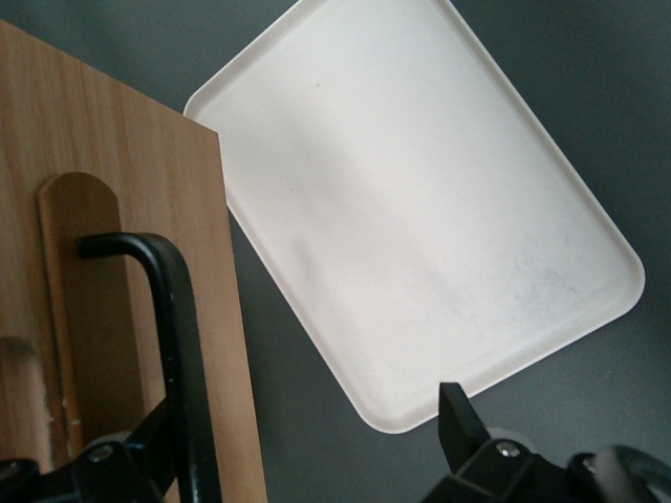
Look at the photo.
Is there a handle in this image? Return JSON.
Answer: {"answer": true}
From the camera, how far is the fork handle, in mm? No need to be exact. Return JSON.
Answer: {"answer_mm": null}
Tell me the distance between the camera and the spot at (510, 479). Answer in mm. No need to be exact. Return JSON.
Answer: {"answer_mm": 86}
